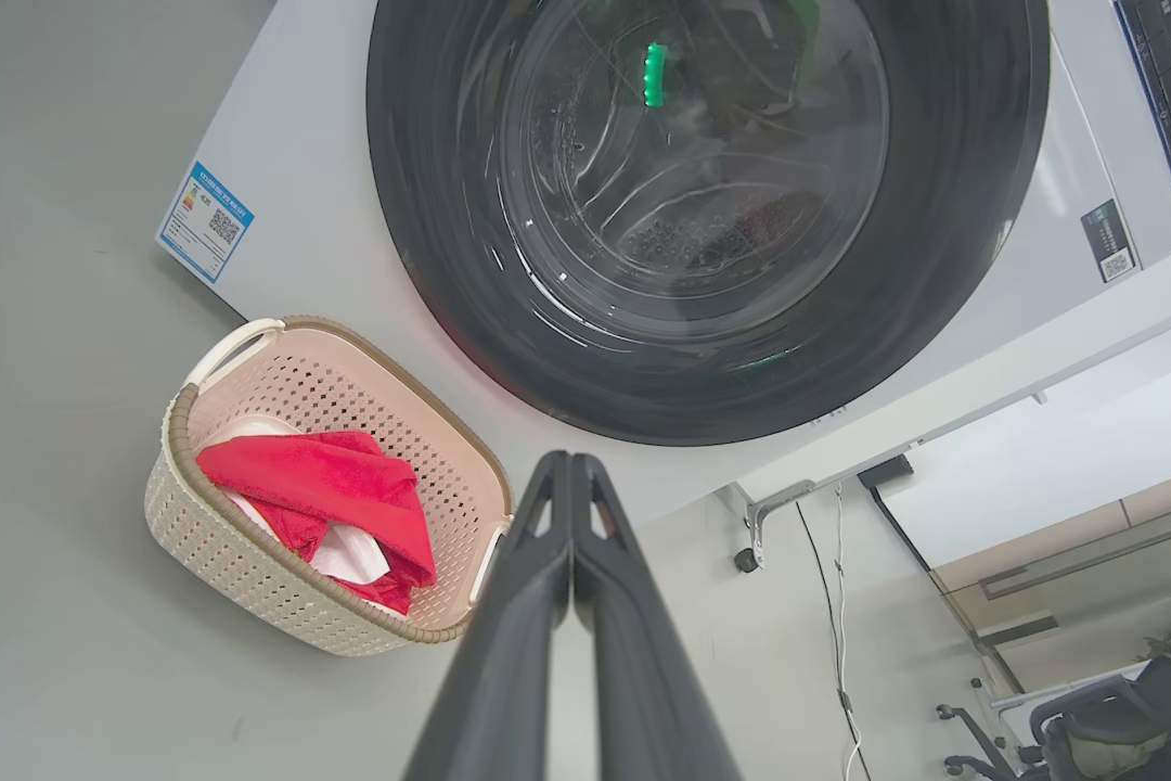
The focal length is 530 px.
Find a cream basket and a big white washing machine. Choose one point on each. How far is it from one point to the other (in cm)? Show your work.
Cream basket: pixel (311, 381), depth ≈ 49.7 cm
Big white washing machine: pixel (678, 218), depth ≈ 44.4 cm
Gap in the image plane ≈ 35.9 cm
Depth gap = 49.7 - 44.4 = 5.3 cm
Total distance = √(gap in the image plane² + depth gap²) = √(35.9² + 5.3²) = 36.3 cm
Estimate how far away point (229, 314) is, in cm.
54.8
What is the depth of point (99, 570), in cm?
36.4
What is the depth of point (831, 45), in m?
0.349
